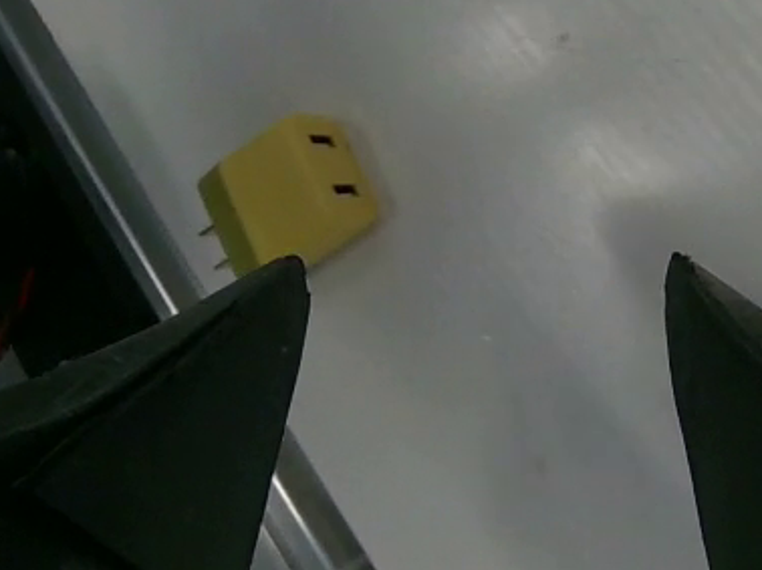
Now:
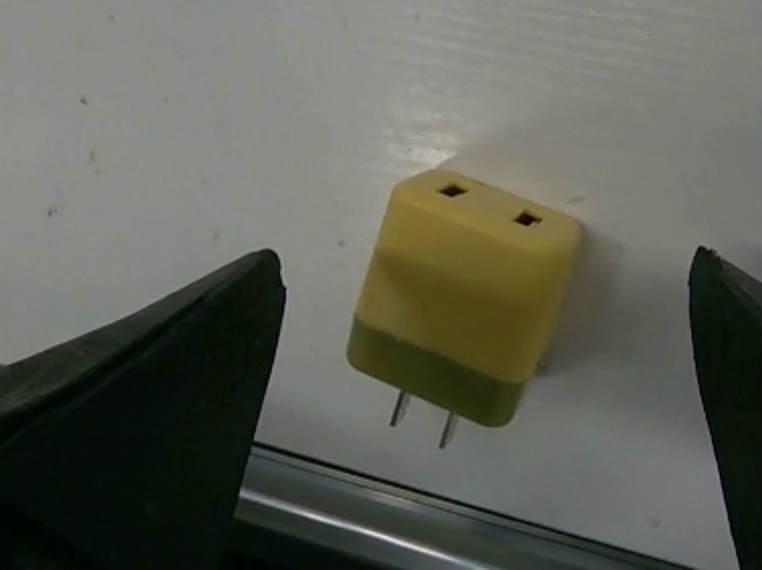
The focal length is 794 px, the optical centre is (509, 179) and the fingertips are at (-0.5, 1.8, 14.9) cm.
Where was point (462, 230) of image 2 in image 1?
[299, 170]
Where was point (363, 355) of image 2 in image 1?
[207, 188]
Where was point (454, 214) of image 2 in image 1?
[305, 160]
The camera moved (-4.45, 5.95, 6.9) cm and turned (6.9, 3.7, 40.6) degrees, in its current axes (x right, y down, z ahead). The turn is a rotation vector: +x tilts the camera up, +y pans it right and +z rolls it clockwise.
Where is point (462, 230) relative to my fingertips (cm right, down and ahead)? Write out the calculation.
In image 1: (299, 170)
Lens distortion: small
Without the rotation = (299, 170) rotated by (-6.9, -3.7, -40.6) degrees = (323, 421)
Shift in y = 421 − 230 = 191 px
Pixels from centre = 421 − 179 = 242 px
Depth = (focal length × move down − pixels from centre × move ahead) / shift = (794 × 5.95 − 242 × 6.9) / 191 = (4724.3 − 1669.8) / 191 = 3054.5 / 191 = 16.0 cm
Right of the camera = (x − centre x) × depth / focal length = (462 − 509) × 16.0 / 794 = -0.9 cm
Down from the camera = (y − centre y) × depth / focal length = (230 − 179) × 16.0 / 794 = 1.0 cm
From the fingertips = (right, down, depth) − fingertips = (-0.9, 1.0, 16.0) − (-0.5, 1.8, 14.9) = (-0.4, -0.8, 1.1) cm
Between the fingers? maybe
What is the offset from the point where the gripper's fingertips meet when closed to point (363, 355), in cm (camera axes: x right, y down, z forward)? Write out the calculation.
In image 1: (207, 188)
Lens distortion: small
Without the rotation = (207, 188) rotated by (-6.9, -3.7, -40.6) degrees = (260, 501)
Shift in y = 501 − 355 = 146 px
Pixels from centre = 501 − 179 = 322 px
Depth = (focal length × move down − pixels from centre × move ahead) / shift = (794 × 5.95 − 322 × 6.9) / 146 = (4724.3 − 2221.8) / 146 = 2502.5 / 146 = 17.1 cm
Right of the camera = (x − centre x) × depth / focal length = (363 − 509) × 17.1 / 794 = -3.1 cm
Down from the camera = (y − centre y) × depth / focal length = (355 − 179) × 17.1 / 794 = 3.8 cm
From the fingertips = (right, down, depth) − fingertips = (-3.1, 3.8, 17.1) − (-0.5, 1.8, 14.9) = (-2.6, 2.0, 2.2) cm
Between the fingers? no
